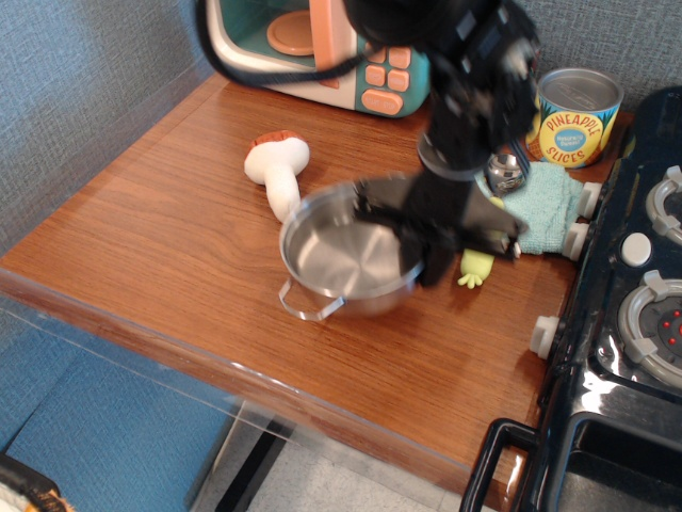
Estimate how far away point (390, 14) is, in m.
0.217
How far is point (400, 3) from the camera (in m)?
0.207
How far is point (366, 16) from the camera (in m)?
0.222
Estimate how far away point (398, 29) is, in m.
0.220
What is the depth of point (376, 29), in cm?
22.4
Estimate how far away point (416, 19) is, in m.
0.215
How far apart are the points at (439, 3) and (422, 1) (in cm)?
0.7
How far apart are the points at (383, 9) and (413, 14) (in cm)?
1.2
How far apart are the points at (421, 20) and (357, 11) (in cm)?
2.3
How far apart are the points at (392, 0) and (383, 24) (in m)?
0.014
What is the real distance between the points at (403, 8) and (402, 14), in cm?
0.4
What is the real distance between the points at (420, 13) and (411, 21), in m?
0.005
